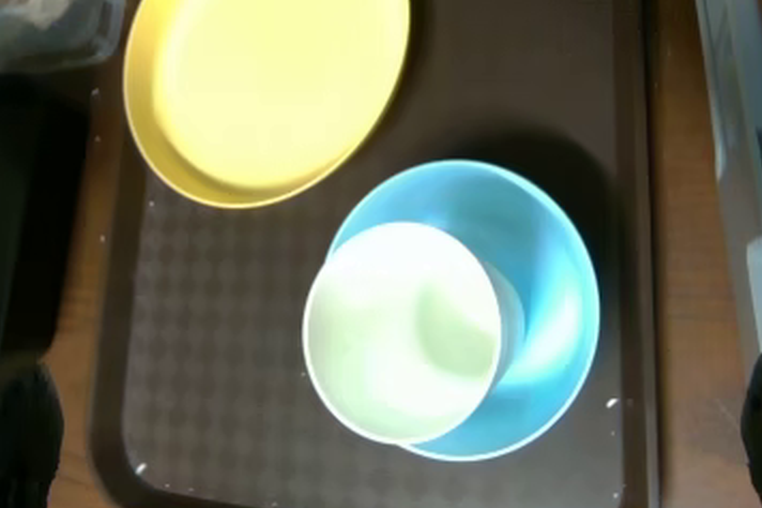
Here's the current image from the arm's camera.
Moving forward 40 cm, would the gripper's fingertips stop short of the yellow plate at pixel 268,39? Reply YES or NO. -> NO
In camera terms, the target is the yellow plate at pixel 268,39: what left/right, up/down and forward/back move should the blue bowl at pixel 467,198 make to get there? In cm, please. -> left 10.4 cm; up 8.7 cm; forward 8.9 cm
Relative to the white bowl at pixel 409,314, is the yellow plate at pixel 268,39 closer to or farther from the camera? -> farther
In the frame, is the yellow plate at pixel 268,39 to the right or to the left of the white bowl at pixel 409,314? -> left
